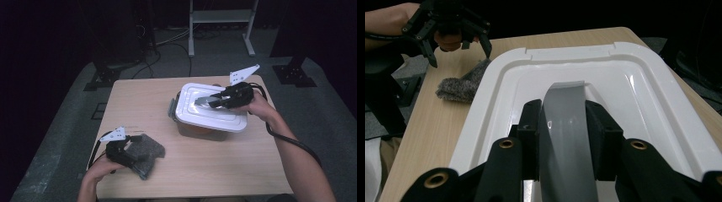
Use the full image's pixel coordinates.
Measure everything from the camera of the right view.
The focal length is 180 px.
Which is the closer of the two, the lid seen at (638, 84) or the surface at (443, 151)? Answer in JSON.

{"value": "lid seen at (638, 84)"}

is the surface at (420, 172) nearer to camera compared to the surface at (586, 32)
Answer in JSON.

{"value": true}

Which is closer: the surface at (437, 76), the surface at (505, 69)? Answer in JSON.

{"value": "surface at (505, 69)"}

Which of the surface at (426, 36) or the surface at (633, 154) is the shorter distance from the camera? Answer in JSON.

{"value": "surface at (633, 154)"}

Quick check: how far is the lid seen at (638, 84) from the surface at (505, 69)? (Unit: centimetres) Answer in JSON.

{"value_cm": 12.5}

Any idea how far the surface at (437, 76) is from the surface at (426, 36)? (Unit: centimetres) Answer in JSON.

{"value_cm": 16.0}

